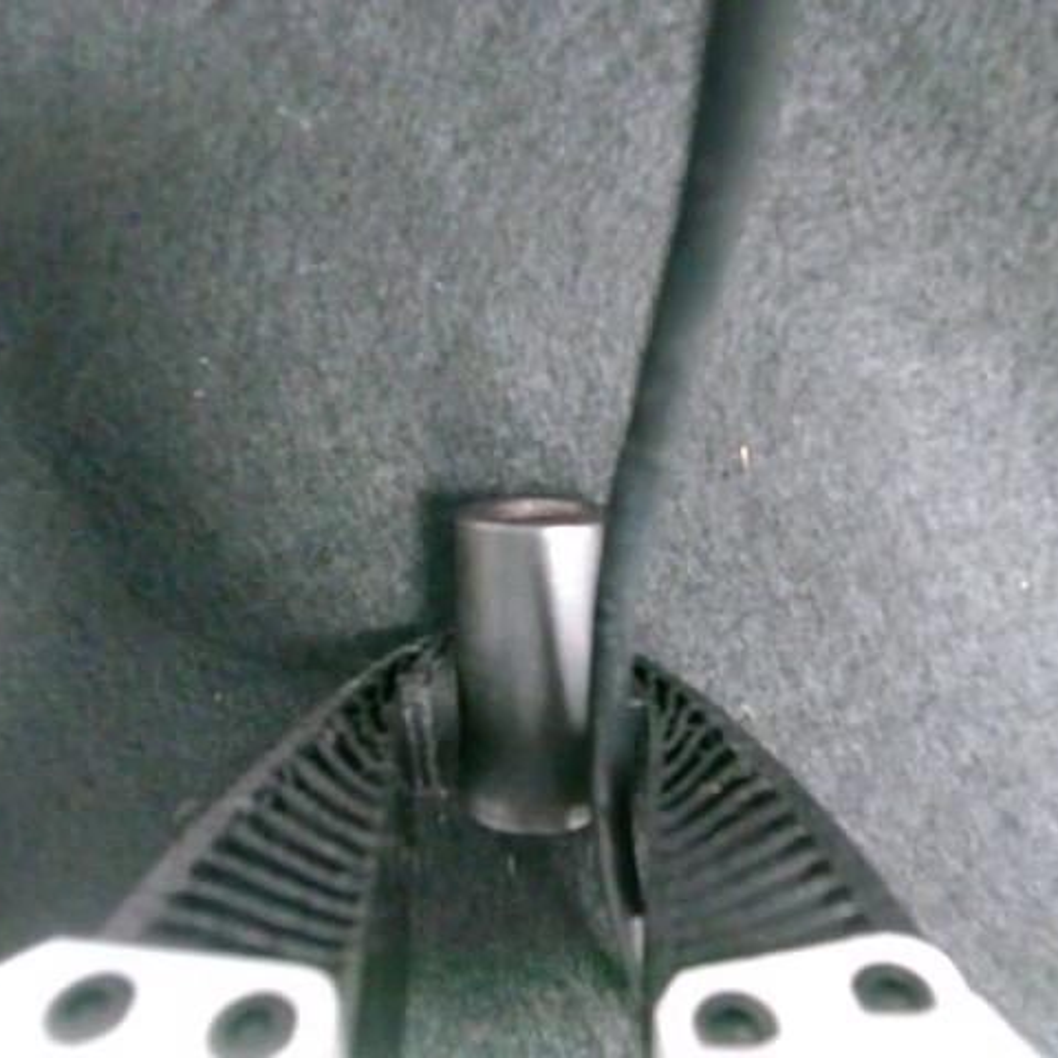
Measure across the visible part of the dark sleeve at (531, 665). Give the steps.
Real size ≈ 1.7 cm
Opposite edges: (456, 664), (590, 667)
Size in pixels = √((590 − 456)² + (667 − 664)²) = 134 px
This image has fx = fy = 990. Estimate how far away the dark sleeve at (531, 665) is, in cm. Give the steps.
Depth = focal length × real size ÷ size in pixels = 990 × 1.7 ÷ 134 = 12.6 cm
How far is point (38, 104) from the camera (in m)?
0.139
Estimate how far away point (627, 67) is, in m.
0.138
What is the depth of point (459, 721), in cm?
12.7
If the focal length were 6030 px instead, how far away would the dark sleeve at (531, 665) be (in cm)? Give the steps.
Depth = focal length × real size ÷ size in pixels = 6030 × 1.7 ÷ 134 = 76.5 cm
